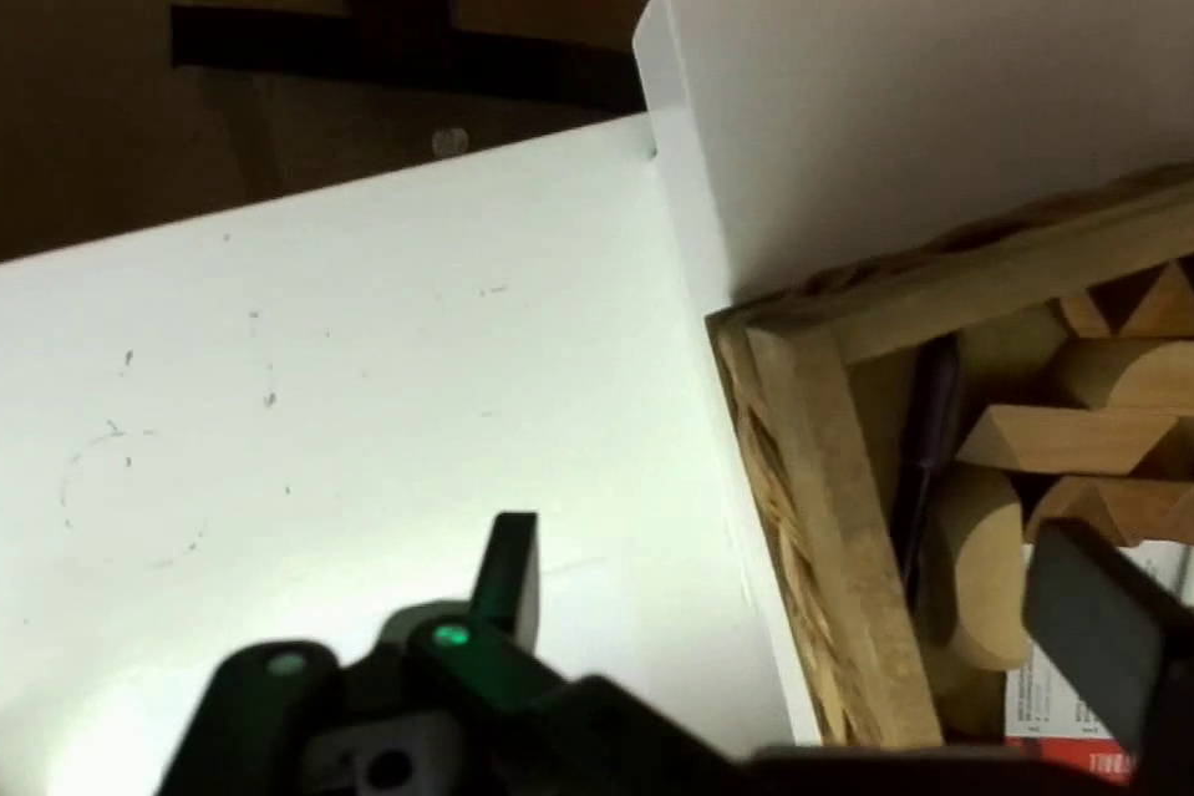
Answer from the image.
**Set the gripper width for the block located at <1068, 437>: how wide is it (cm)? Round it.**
I'd put it at 2 centimeters.

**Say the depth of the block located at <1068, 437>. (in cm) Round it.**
It's 29 centimeters away.

